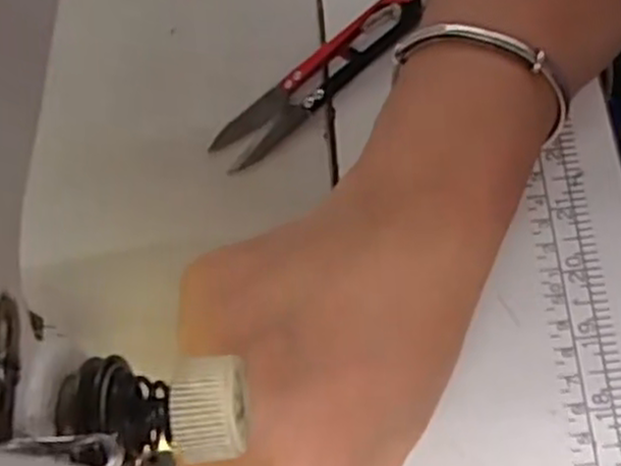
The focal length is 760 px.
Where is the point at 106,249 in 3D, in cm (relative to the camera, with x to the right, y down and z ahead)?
(-7.9, 0.6, 30.5)

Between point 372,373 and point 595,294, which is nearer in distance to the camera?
point 372,373

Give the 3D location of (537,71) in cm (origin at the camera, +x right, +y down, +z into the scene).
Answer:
(7.4, -5.3, 24.6)

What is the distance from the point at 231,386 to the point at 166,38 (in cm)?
22.7

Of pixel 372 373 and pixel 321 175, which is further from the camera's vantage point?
pixel 321 175

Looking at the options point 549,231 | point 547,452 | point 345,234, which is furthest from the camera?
point 549,231

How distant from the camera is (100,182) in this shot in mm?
321

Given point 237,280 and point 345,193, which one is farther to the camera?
point 345,193

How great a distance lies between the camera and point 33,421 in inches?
5.55

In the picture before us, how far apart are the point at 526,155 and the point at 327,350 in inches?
3.78

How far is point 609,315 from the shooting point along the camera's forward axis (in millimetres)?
270

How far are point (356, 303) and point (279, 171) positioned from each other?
10.7 centimetres

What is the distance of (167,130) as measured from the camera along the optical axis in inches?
12.93

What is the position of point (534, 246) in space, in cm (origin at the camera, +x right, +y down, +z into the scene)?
(8.5, 0.5, 28.3)

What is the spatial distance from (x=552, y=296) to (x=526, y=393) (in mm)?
37

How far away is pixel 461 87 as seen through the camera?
0.791ft

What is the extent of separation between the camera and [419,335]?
221 mm

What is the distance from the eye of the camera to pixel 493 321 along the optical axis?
273 mm

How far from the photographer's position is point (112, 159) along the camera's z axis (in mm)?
325

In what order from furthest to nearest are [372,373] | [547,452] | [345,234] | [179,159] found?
[179,159] → [547,452] → [345,234] → [372,373]

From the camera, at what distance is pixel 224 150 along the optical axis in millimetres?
312

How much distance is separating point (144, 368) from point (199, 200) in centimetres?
6.8

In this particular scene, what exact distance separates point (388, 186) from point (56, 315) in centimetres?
14.4
